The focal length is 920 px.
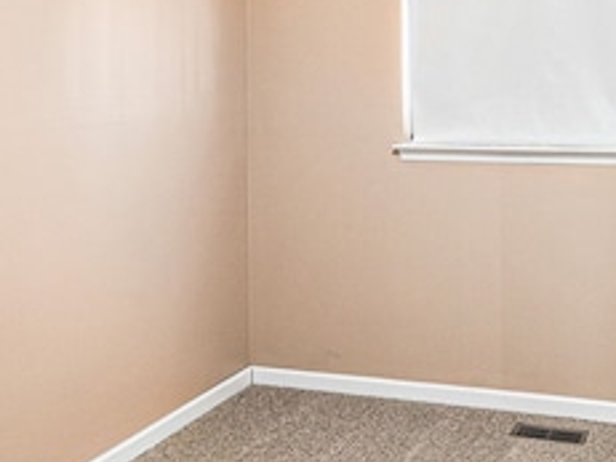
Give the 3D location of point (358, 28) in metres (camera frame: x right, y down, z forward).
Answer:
(0.22, -0.87, 3.91)

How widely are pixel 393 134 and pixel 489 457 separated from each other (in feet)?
4.47

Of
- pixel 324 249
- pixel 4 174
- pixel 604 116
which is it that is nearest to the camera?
pixel 4 174

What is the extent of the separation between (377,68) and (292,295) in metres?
1.09

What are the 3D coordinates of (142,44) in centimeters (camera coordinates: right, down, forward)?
(-60, -70, 350)

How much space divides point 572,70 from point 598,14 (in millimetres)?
248

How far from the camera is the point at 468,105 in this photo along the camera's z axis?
12.3 feet

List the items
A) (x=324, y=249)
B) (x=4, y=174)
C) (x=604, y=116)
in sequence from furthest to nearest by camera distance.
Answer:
(x=324, y=249) > (x=604, y=116) > (x=4, y=174)

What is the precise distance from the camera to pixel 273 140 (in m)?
4.17

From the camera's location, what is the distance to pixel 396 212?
397cm

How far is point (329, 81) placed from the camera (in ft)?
13.1

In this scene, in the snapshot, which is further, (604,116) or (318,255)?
(318,255)

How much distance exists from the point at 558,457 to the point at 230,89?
2.03m

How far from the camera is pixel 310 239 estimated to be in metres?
4.16

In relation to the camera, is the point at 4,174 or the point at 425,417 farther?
the point at 425,417

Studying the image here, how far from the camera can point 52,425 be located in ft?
10.7

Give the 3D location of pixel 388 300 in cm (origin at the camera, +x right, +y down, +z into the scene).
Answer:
(36, 29, 404)

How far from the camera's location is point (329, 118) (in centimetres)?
404

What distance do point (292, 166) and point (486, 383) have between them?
1.26 meters

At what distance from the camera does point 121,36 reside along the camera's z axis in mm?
3386

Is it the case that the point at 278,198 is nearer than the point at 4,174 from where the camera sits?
No

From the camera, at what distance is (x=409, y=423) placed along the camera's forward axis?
12.5ft

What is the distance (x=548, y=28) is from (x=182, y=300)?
1.83 meters
